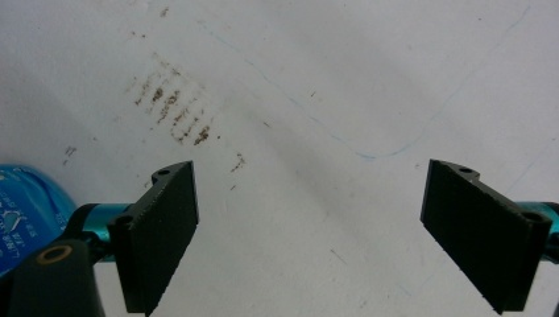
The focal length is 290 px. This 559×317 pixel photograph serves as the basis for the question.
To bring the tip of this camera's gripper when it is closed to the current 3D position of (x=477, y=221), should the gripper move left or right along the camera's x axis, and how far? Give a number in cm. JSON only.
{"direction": "right", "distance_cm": 4.6}

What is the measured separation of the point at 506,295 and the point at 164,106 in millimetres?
212

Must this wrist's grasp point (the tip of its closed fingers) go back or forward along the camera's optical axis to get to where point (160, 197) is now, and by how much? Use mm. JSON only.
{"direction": "back", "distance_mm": 35}

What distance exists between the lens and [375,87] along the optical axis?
0.202 metres

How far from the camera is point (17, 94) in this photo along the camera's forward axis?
218mm

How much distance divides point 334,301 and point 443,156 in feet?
0.425

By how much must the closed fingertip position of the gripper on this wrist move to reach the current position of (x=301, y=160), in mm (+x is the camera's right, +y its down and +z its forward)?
(7, -5, 94)

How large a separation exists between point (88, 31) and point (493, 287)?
275mm

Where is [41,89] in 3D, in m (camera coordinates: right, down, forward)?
(-0.181, -0.053, 0.217)

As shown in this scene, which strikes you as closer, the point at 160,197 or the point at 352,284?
the point at 160,197

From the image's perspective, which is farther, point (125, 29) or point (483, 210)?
point (125, 29)

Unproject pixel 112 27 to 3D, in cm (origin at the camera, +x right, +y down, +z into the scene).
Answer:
(-12.4, -9.8, 21.3)

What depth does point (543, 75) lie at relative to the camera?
0.195m

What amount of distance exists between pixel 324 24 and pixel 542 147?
0.567 feet

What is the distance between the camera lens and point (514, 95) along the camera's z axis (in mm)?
196

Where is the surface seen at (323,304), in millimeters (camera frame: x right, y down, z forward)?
(32, 106, 207)

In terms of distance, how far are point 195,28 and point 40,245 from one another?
17.4 centimetres

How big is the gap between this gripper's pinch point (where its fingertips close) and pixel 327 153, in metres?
0.097

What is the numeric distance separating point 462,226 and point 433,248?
136 millimetres

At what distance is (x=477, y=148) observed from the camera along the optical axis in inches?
7.82

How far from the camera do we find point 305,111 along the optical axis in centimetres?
20.5

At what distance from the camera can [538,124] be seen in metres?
0.196

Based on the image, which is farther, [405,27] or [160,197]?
[405,27]

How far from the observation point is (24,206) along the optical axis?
0.581 feet

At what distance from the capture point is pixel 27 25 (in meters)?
0.217
